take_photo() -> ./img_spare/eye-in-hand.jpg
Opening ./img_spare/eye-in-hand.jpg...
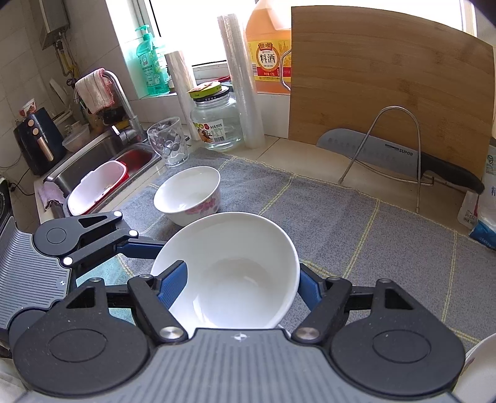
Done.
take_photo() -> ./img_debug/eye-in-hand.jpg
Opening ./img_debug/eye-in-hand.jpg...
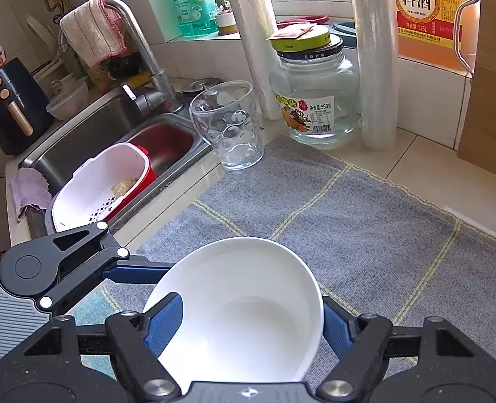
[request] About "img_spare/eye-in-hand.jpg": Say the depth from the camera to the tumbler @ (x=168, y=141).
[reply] 45.5 centimetres.
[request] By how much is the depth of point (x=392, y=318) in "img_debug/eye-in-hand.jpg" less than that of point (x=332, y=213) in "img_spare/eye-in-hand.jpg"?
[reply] 10.6 centimetres.
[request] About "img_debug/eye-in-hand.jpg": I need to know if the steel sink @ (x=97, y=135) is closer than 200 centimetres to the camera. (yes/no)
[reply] Yes.
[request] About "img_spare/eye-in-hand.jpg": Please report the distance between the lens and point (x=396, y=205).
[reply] 30.2 centimetres.
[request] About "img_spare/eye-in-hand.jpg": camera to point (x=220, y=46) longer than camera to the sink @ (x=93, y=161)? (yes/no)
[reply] No.
